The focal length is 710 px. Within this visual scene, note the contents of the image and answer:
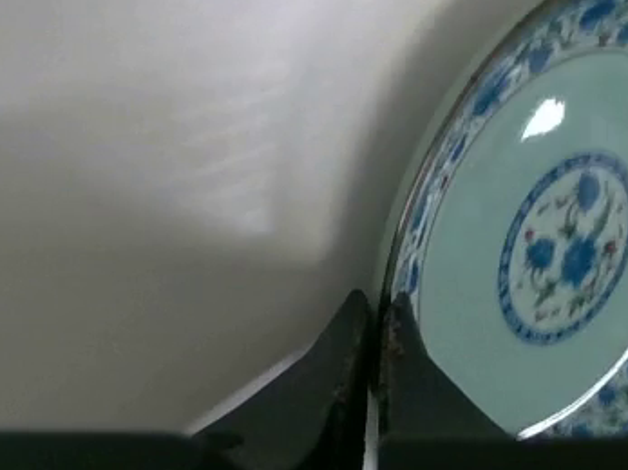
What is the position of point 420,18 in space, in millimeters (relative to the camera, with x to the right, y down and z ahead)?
(22, -45, 147)

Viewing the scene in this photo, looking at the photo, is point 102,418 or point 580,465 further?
point 102,418

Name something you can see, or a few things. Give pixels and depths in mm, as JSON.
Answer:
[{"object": "teal plate", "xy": [587, 217], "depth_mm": 186}]

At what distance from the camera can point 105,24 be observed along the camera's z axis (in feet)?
0.374

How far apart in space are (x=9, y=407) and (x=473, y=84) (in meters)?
0.106

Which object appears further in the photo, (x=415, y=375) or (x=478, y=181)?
(x=478, y=181)

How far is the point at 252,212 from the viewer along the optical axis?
0.135 meters

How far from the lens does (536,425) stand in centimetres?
19.6

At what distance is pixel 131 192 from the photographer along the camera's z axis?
0.122m

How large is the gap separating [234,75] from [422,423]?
0.073 meters

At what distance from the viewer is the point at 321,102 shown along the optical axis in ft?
0.453

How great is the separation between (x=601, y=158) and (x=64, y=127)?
0.133 metres

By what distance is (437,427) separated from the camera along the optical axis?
0.079 metres

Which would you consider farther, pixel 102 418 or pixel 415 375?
pixel 102 418

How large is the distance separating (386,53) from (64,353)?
82 millimetres

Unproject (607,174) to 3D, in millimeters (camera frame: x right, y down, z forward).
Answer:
(79, -16, 184)

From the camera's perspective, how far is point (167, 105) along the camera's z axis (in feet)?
0.401

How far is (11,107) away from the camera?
110 mm
